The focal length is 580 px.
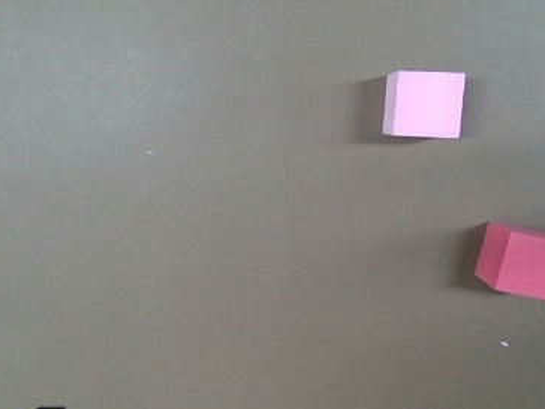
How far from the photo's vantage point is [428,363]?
0.637 m

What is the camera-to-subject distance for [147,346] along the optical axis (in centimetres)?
63.8

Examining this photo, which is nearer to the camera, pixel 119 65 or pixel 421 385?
pixel 119 65

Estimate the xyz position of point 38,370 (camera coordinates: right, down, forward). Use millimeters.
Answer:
(-263, 187, 644)

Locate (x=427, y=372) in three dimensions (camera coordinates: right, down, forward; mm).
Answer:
(173, 187, 639)

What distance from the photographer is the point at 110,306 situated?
63.1cm

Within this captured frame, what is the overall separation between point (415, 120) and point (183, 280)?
0.292 m

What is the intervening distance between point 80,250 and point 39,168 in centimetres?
9.6

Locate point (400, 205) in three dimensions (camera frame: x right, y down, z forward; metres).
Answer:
(0.135, 0.002, 0.611)

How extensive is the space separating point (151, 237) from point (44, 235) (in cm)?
11.6

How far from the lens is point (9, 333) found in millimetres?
638

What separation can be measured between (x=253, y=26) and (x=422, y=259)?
0.300 metres

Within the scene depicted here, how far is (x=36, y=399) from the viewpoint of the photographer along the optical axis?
0.650m

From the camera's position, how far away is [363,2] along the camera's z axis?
58.0 centimetres

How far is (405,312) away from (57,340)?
1.261 feet

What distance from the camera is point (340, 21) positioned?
1.913 feet

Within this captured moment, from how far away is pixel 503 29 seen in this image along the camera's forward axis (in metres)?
0.582

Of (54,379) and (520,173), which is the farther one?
(54,379)

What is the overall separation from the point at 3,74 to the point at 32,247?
0.598ft

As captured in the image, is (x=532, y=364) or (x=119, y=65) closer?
(x=119, y=65)

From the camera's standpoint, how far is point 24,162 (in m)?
0.608
